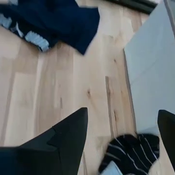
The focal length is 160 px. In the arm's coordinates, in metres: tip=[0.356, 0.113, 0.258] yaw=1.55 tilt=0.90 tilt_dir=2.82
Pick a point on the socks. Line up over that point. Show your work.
Socks: at (135, 153)
Going straight down, the gripper lands at: (68, 153)
Gap right in the picture ≈ 0.152 m
Gap up in the picture ≈ 0.004 m
Picture right, in the arm's axes = (cos(yaw), sin(yaw)) = (cos(1.55), sin(1.55)) = (0.021, 1.000)
Picture up, in the arm's axes = (-sin(yaw), cos(yaw)) = (-1.000, 0.021)
Move = gap right × picture right + gap up × picture up = 0.152 × (0.021, 1.000) + 0.004 × (-1.000, 0.021) = (-0.001, 0.152) m
Target = tip + move = (0.356, 0.113) + (-0.001, 0.152) = (0.355, 0.265) m
Length of the move = √((-0.001)² + 0.152²) = 0.152 m
Lined up already (within 0.02 m)? 0.152 ≥ 0.02, so no
